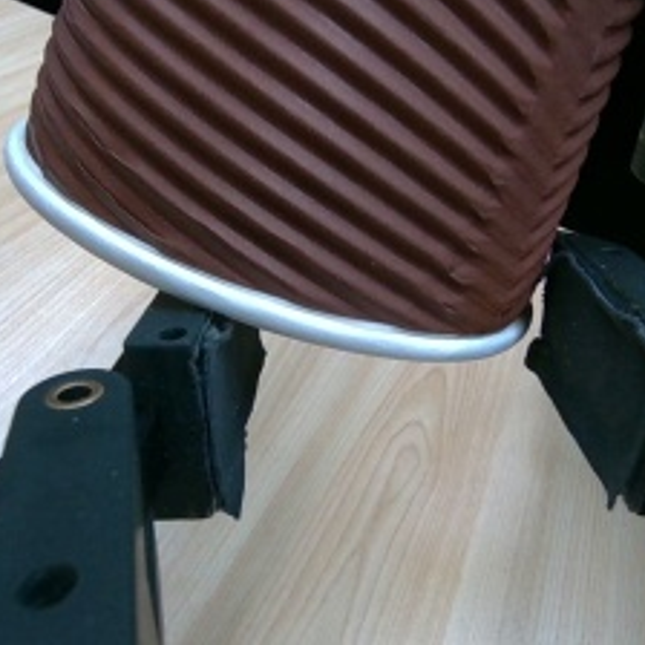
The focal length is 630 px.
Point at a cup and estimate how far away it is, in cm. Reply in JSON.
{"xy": [326, 128], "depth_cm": 7.5}
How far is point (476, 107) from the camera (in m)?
0.076
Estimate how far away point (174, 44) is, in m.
0.073
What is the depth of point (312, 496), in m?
0.242
